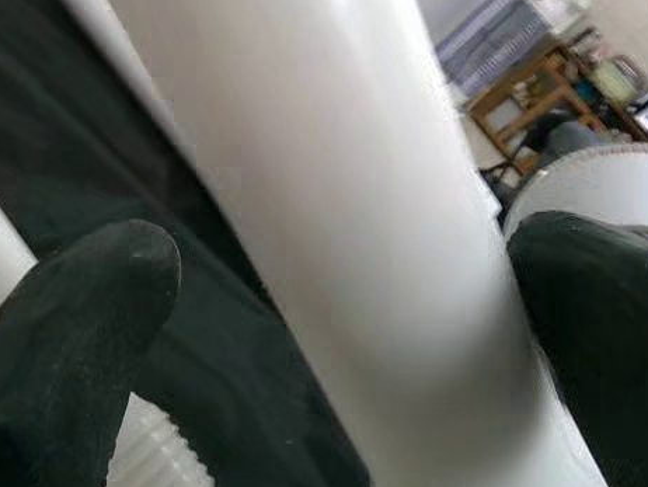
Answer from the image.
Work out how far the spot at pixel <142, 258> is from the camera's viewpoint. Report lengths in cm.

8.0 cm

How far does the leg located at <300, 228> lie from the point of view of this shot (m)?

0.075 m

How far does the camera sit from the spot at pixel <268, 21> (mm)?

66 mm

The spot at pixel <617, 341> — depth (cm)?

7.2 cm

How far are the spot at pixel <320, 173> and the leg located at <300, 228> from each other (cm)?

0.8 cm

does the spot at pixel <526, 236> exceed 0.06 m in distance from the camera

yes

